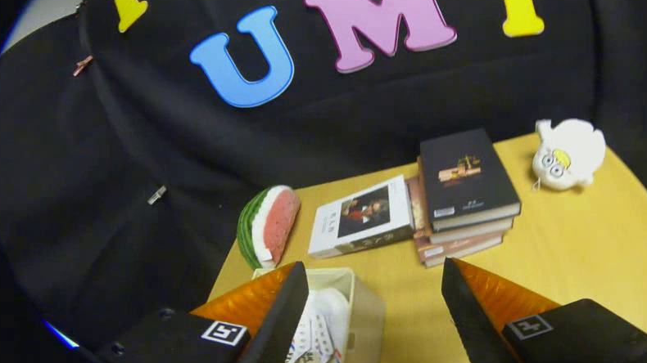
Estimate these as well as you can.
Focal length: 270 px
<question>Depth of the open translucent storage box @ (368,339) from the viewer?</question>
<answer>35.4 cm.</answer>
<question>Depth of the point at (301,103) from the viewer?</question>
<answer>80.9 cm.</answer>
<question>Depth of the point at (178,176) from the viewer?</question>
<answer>102.7 cm.</answer>
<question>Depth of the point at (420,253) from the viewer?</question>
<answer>47.5 cm.</answer>
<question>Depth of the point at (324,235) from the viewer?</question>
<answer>64.0 cm.</answer>
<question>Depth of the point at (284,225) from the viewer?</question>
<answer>72.1 cm.</answer>
